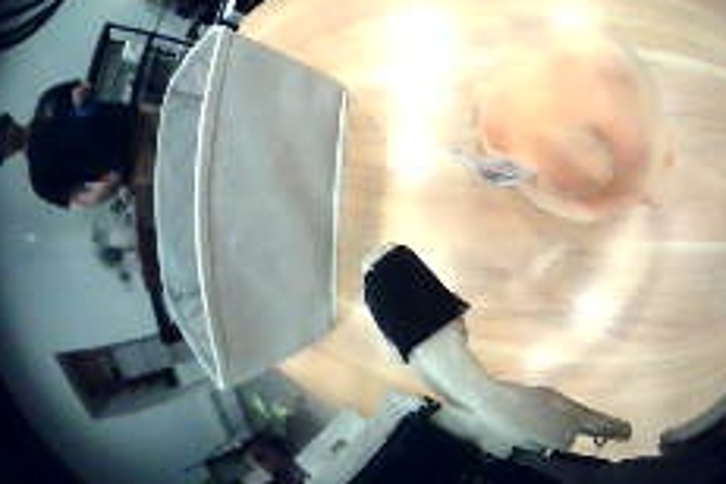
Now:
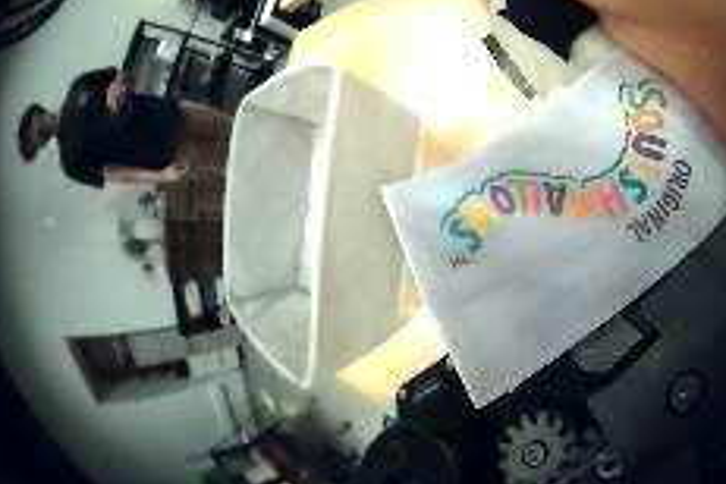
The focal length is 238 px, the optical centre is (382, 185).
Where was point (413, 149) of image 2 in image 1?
[337, 122]
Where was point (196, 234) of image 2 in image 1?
hidden
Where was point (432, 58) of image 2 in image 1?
[359, 22]
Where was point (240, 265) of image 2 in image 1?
[175, 261]
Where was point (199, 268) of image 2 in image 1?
hidden
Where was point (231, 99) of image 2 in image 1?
hidden
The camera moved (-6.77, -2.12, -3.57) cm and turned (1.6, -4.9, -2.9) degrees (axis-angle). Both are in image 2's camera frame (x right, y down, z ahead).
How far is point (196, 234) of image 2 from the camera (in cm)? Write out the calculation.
Match in image 1: hidden, so can't triangulate
Estimated depth ≈ 172.1 cm
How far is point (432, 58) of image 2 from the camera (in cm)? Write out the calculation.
Match in image 1: (359, 22)
Lens distortion: too large to triangulate
Estimated depth ≈ 31.5 cm
